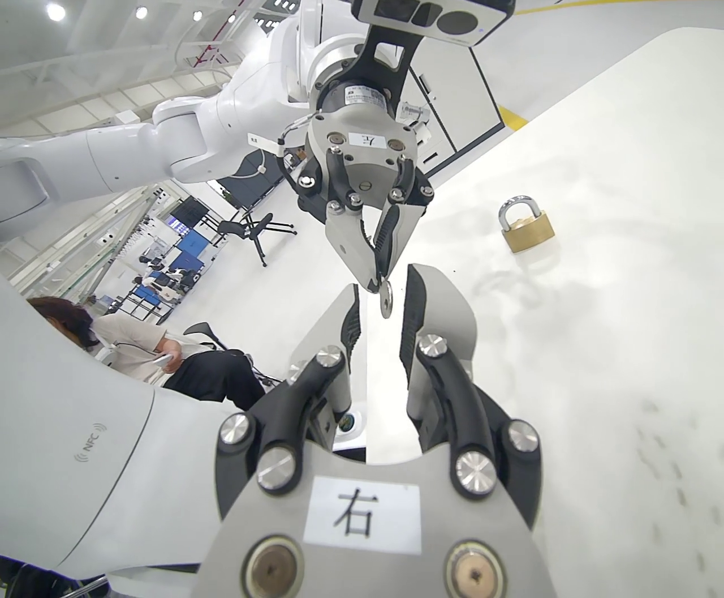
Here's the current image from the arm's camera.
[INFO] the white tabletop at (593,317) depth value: 20.4 cm
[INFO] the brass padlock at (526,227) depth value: 27.4 cm
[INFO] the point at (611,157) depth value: 27.9 cm
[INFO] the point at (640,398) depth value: 15.6 cm
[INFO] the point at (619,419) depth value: 15.8 cm
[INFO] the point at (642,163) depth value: 24.9 cm
